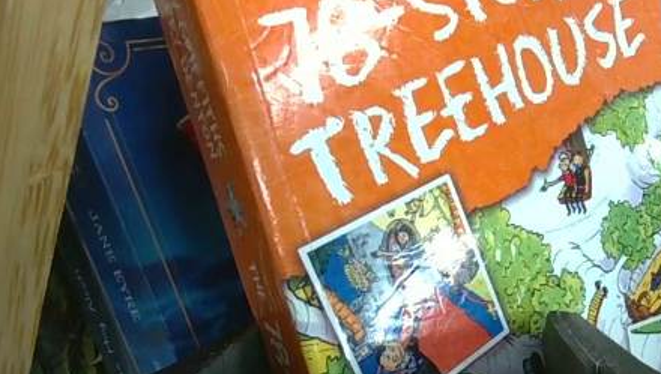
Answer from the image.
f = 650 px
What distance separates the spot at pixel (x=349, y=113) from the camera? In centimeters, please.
12.4 cm
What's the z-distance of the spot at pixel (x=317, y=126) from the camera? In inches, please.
4.8 in
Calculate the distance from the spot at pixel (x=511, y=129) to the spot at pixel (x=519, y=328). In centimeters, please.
4.5 cm
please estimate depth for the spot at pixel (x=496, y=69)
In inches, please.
5.6 in
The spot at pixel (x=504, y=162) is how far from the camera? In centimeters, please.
14.2 cm
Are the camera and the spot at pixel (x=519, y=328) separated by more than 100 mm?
Yes
